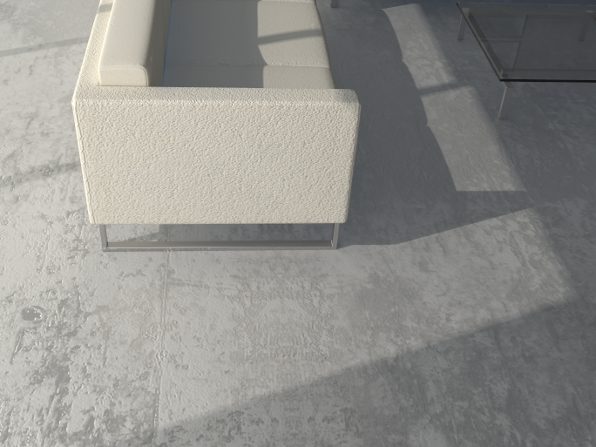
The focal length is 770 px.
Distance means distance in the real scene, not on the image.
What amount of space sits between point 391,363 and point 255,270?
551 millimetres

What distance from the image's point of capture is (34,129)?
120 inches

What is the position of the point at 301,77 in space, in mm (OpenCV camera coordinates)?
(14, -513, 2723)

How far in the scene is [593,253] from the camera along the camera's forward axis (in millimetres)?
2652

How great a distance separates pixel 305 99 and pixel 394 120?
45.4 inches

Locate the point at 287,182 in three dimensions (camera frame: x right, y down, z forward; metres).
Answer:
(-0.03, -0.12, 2.34)

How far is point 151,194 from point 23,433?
77 cm

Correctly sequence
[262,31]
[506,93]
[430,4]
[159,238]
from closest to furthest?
[159,238]
[262,31]
[506,93]
[430,4]

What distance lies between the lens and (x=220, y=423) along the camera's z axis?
202 centimetres

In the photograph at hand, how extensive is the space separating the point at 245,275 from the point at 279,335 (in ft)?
0.91

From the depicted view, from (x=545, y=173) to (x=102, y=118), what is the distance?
5.71 feet

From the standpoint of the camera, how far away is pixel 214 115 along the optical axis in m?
2.17

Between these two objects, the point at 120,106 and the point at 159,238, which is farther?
the point at 159,238

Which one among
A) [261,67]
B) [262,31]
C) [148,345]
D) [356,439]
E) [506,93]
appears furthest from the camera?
[506,93]

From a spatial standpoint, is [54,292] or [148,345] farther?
[54,292]

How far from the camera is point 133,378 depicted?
2.12 metres

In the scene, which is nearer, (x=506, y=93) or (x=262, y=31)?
(x=262, y=31)

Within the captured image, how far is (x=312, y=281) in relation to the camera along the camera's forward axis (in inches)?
97.0

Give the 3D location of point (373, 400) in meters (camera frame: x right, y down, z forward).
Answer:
(0.21, 0.48, 2.11)

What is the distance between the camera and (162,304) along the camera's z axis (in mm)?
2347

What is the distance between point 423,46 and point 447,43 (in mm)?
140

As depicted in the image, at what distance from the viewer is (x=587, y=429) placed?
2.07 metres

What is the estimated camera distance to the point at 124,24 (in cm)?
234
